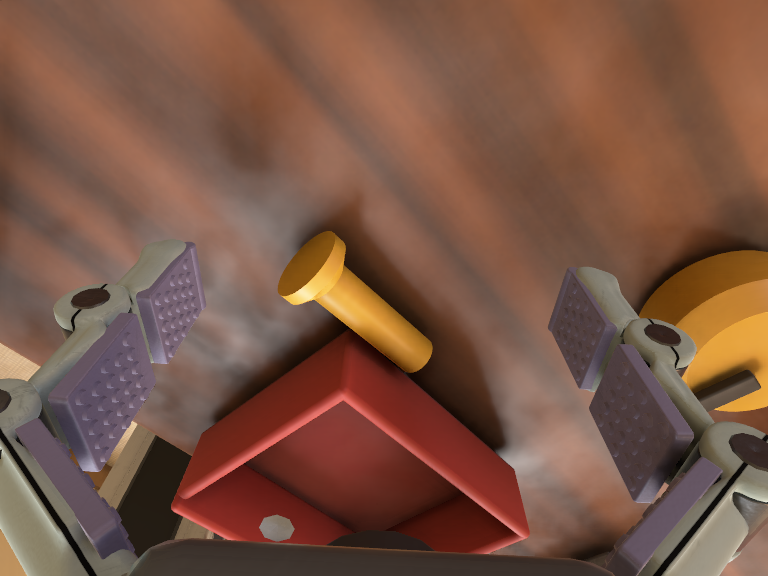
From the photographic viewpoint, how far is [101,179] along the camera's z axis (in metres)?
0.159

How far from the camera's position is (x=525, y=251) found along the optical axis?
0.562 feet

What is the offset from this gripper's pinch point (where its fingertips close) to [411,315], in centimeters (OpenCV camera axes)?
(1.2, 1.2, 4.8)

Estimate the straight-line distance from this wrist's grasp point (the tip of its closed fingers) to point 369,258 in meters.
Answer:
0.036

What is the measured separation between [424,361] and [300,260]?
0.204ft

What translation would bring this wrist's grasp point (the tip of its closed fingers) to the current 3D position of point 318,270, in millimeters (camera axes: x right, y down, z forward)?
(-20, -5, 8)

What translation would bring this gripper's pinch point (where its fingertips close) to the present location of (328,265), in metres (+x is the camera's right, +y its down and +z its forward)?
(-0.017, -0.006, 0.009)

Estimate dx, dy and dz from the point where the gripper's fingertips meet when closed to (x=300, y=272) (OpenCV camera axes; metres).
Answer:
(-0.027, -0.004, 0.017)

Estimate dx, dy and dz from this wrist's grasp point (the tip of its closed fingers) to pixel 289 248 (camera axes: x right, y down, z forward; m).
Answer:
(-0.034, -0.014, 0.033)

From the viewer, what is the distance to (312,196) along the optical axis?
0.161 metres

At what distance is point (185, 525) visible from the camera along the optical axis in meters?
0.722

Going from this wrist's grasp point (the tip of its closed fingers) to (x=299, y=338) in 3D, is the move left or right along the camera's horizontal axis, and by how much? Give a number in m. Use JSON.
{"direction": "left", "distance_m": 0.035}

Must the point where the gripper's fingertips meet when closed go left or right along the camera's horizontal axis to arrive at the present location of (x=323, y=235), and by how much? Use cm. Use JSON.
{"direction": "left", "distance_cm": 2.0}

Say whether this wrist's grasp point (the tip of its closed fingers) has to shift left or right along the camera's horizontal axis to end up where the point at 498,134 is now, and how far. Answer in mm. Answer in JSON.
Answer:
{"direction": "right", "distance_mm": 38}

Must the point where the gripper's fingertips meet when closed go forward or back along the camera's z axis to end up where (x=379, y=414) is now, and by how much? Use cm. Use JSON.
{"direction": "forward", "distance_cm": 2.5}

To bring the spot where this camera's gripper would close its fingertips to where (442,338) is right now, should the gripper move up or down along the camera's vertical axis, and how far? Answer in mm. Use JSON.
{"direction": "down", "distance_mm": 22}

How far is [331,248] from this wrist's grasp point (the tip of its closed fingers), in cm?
2.3

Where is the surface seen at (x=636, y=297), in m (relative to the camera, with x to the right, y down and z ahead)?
(0.099, 0.004, 0.182)

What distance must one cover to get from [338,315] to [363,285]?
14 millimetres

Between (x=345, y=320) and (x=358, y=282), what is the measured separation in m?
0.015
